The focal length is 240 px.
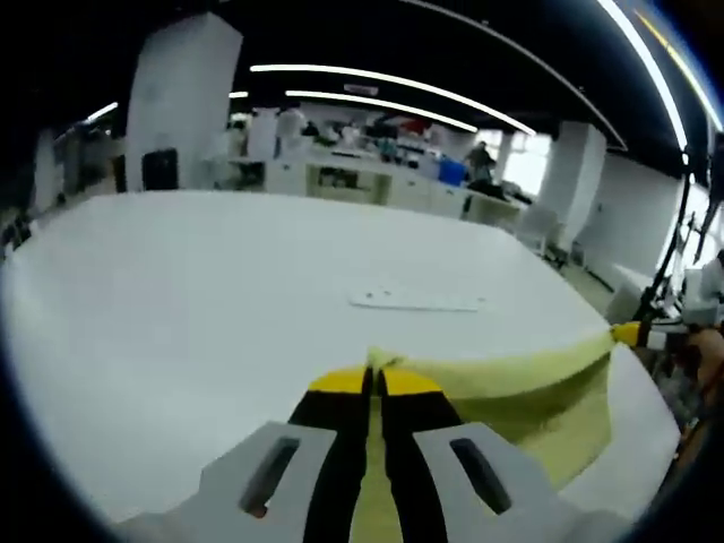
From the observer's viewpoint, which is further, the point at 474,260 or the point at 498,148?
the point at 498,148

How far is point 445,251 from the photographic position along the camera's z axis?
0.635 m

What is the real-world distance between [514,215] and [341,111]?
5117mm

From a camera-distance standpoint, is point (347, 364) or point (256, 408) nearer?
point (256, 408)

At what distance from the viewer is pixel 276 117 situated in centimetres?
175.1

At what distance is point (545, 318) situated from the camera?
0.421 m

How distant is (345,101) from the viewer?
5222 millimetres

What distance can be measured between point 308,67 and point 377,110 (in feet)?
7.697

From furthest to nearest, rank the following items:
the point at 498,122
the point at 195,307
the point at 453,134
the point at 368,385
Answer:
the point at 453,134 > the point at 498,122 > the point at 195,307 > the point at 368,385

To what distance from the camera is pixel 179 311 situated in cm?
26.7

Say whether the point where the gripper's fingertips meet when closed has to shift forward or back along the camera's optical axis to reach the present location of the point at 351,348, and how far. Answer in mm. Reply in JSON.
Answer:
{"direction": "forward", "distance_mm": 168}

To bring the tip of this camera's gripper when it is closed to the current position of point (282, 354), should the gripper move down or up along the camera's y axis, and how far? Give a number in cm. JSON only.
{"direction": "down", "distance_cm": 5.7}

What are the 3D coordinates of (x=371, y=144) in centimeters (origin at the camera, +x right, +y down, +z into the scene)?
(0.7, -302.9, 548.5)

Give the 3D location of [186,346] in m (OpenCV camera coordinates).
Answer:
(-0.233, 0.103, 0.223)

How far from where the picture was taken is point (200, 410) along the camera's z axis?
16.4cm

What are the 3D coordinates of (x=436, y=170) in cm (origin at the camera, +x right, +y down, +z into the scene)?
(74.2, -109.0, 253.8)

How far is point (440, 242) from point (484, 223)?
288.4 centimetres

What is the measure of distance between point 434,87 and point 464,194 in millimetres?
3338

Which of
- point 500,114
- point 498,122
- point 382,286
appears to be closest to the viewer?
point 382,286

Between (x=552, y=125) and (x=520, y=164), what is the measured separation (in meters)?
1.360

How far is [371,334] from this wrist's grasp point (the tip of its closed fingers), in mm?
203

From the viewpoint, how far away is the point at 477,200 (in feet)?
10.735

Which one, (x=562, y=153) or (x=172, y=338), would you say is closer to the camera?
(x=172, y=338)

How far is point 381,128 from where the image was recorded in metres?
5.525

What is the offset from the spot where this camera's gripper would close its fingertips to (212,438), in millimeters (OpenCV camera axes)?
(-147, 112, 19)

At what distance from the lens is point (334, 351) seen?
0.284 meters

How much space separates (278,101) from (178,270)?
6.456 m
